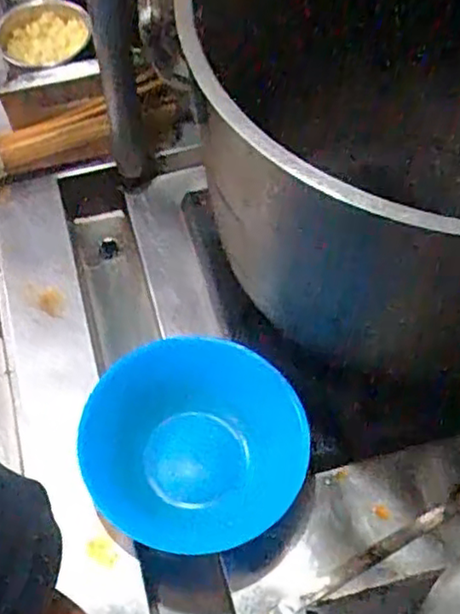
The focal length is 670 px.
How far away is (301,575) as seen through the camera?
0.634 m

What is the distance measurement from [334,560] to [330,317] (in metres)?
0.238

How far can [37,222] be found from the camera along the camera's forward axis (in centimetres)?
79.0

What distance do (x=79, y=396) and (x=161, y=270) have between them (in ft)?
0.666

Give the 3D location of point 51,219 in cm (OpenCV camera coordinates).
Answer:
(-21.5, -10.5, 79.9)

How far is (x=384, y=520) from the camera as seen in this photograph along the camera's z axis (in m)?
0.662

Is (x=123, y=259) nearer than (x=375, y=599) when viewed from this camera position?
No

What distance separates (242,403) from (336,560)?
0.177 meters

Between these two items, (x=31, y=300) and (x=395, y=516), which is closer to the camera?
(x=395, y=516)

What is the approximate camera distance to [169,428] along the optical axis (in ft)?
2.192

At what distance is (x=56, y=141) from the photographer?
0.804m

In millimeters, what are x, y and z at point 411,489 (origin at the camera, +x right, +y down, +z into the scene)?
(185, 186, 680)

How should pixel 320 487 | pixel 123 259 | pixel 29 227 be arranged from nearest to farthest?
pixel 320 487, pixel 29 227, pixel 123 259

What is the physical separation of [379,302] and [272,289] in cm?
10.4

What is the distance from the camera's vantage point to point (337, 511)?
26.12 inches

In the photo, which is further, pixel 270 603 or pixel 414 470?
pixel 414 470

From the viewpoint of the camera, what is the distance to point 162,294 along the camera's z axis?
836mm

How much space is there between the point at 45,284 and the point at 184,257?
0.181 meters

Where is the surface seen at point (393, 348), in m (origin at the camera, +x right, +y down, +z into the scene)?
(0.166, 0.043, 0.689)

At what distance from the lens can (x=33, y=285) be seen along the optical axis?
73.4 cm

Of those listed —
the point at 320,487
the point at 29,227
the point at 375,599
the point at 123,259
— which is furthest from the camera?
the point at 123,259

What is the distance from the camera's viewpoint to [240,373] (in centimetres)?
66.2

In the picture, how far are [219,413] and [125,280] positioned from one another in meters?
0.280
